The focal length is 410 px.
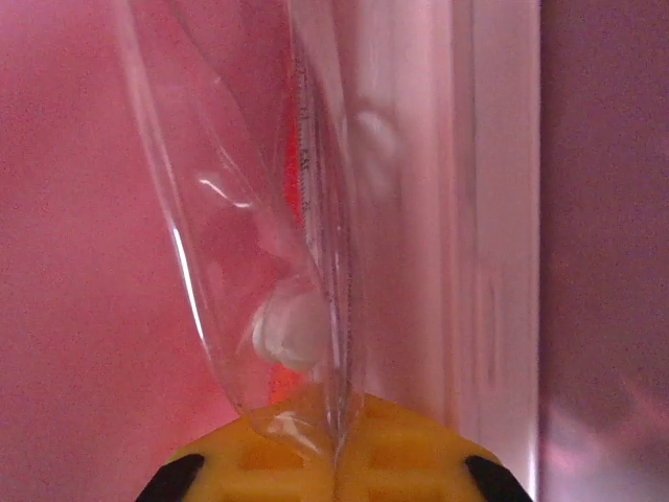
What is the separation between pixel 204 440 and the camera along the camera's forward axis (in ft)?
0.224

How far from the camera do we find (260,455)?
6.9cm

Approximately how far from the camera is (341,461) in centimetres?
6.2

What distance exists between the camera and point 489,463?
6.1 cm

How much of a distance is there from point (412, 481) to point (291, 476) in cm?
1.7

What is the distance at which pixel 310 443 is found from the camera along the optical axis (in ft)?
0.222

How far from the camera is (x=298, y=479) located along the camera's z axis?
0.190ft

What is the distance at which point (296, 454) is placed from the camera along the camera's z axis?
0.069 metres

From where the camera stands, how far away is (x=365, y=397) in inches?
3.34

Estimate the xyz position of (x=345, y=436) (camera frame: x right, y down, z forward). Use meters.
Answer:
(0.002, 0.031, 0.070)

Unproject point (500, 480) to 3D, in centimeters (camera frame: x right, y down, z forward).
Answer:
(2.3, 3.2, 5.7)

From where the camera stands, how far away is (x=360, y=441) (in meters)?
0.068

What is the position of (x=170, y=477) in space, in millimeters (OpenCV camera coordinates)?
(-23, 32, 58)
